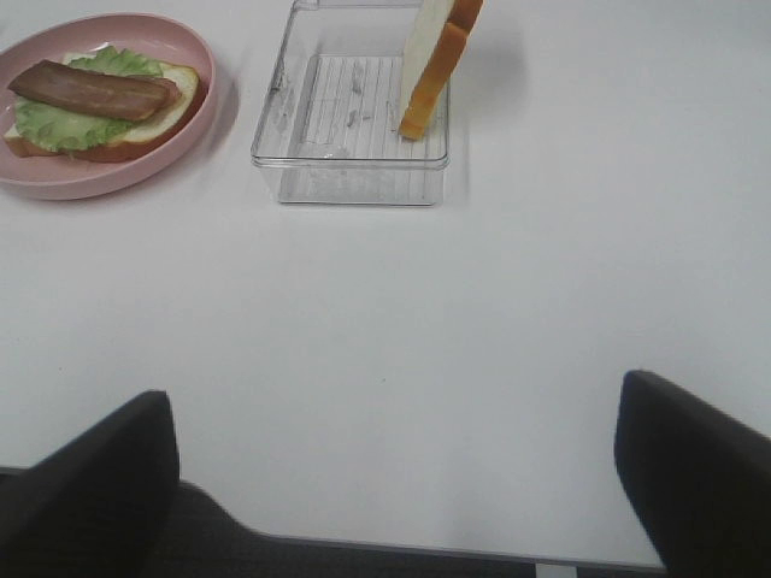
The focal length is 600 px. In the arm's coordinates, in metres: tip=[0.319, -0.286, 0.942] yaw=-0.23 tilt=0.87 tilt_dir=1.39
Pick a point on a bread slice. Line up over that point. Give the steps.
Bread slice: pixel (435, 47)
Going straight down, the gripper lands at: (399, 530)
Error right in the picture ≈ 0.028 m
Error up in the picture ≈ 0.282 m
Picture right, in the arm's axes = (cos(yaw), sin(yaw)) = (cos(-0.23), sin(-0.23)) = (0.974, -0.228)
Picture up, in the arm's axes = (-sin(yaw), cos(yaw)) = (0.228, 0.974)
Move = error right * picture right + error up * picture up = 0.028 * (0.974, -0.228) + 0.282 * (0.228, 0.974) = (0.092, 0.268) m
Goal = tip + move = (0.319, -0.286) + (0.092, 0.268) = (0.411, -0.018) m
Distance to move = sqrt(0.092^2 + 0.268^2) = 0.283 m
Lined up before the move (within 0.02 m)? 0.283 >= 0.02, so no
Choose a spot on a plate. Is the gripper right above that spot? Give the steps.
Plate: pixel (39, 177)
Going straight down, the gripper lands at: (399, 530)
Error right in the picture ≈ -0.263 m
Error up in the picture ≈ 0.246 m
Picture right, in the arm's axes = (cos(yaw), sin(yaw)) = (cos(-0.23), sin(-0.23)) = (0.974, -0.228)
Picture up, in the arm's axes = (-sin(yaw), cos(yaw)) = (0.228, 0.974)
Move = error right * picture right + error up * picture up = -0.263 * (0.974, -0.228) + 0.246 * (0.228, 0.974) = (-0.200, 0.300) m
Goal = tip + move = (0.319, -0.286) + (-0.200, 0.300) = (0.119, 0.014) m
Distance to move = sqrt((-0.200)^2 + 0.300^2) = 0.361 m
Lined up (within 0.02 m)? 0.361 >= 0.02, so no
